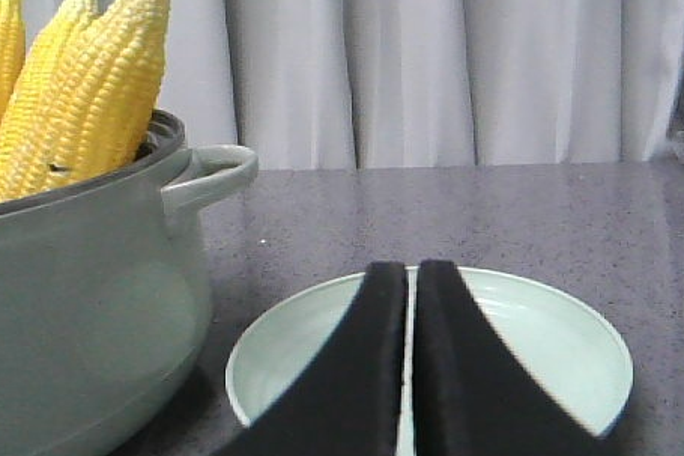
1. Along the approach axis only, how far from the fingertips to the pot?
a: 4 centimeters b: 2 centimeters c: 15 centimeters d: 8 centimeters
c
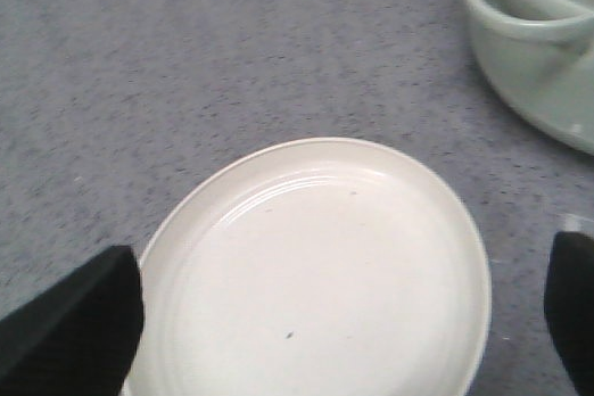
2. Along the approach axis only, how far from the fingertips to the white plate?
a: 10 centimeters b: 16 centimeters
b
